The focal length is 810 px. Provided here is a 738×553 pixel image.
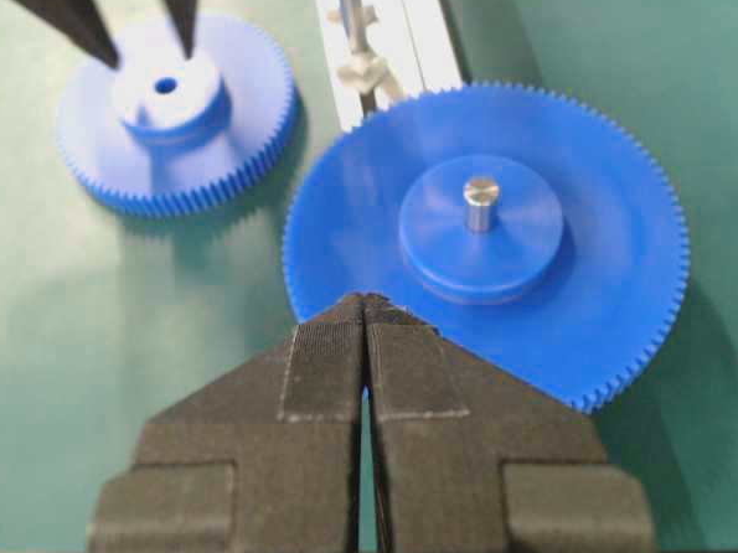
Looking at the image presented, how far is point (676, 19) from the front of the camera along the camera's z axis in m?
0.401

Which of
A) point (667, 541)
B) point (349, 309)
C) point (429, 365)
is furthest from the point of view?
point (667, 541)

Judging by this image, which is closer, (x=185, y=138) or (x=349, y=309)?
(x=349, y=309)

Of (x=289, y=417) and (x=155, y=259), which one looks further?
(x=155, y=259)

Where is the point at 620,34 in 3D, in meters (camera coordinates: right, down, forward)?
(0.123, -0.119, 0.400)

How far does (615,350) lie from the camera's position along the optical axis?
10.73 inches

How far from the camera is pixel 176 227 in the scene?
14.53 inches

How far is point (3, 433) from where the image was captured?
1.075ft

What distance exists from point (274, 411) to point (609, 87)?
0.331 meters

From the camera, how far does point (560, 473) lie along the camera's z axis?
0.081 m

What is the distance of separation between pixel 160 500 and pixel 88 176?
0.319m

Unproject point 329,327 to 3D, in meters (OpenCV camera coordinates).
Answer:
(-0.006, 0.008, 0.129)

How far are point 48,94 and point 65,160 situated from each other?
0.183 ft

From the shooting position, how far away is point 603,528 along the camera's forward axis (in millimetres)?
77

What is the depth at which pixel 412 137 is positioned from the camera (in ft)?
1.053

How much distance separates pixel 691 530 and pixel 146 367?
8.67 inches

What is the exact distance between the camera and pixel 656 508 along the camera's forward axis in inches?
11.45

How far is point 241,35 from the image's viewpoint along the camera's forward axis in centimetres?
40.8

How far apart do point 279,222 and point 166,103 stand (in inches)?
3.11

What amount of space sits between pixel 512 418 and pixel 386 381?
2.1 cm

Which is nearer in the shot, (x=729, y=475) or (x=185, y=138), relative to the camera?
(x=729, y=475)

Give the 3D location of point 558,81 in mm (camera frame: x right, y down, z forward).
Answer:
(91, -93, 389)

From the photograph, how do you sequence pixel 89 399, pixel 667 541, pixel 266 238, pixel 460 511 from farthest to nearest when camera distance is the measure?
pixel 266 238
pixel 89 399
pixel 667 541
pixel 460 511
